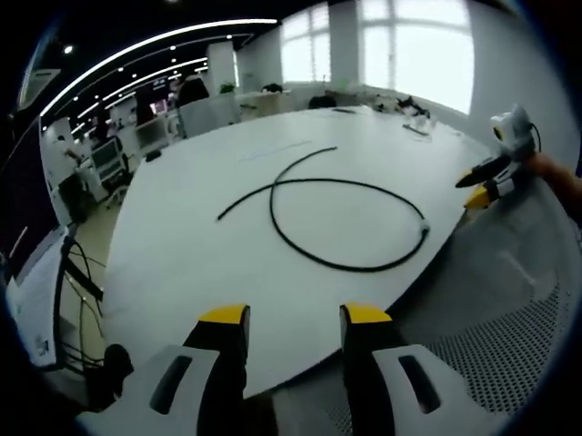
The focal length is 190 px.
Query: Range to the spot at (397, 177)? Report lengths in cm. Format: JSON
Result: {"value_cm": 47.3}
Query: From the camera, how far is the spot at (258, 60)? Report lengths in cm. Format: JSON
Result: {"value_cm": 360.2}
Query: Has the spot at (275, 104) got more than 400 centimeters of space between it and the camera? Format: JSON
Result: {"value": false}
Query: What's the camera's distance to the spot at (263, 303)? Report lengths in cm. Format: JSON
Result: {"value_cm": 24.3}
